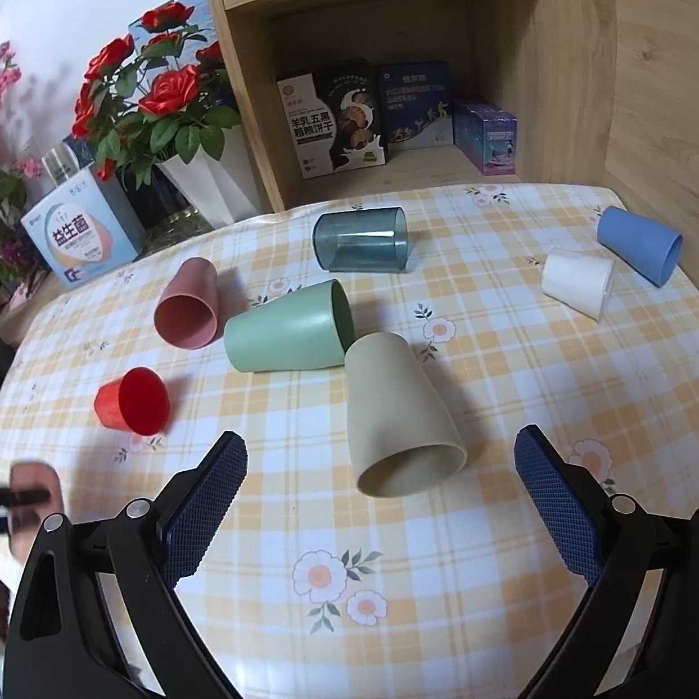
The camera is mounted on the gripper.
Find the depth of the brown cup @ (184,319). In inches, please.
About 14.0 in from the camera.
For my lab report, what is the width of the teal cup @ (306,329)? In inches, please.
Something like 2.5 in.
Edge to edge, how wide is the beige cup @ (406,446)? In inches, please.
It's about 2.4 in across.
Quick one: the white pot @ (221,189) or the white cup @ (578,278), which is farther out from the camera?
The white pot, I'd say.
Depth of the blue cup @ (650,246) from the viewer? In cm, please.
29.2 cm.
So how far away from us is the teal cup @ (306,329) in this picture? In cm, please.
Approximately 26.4 cm.
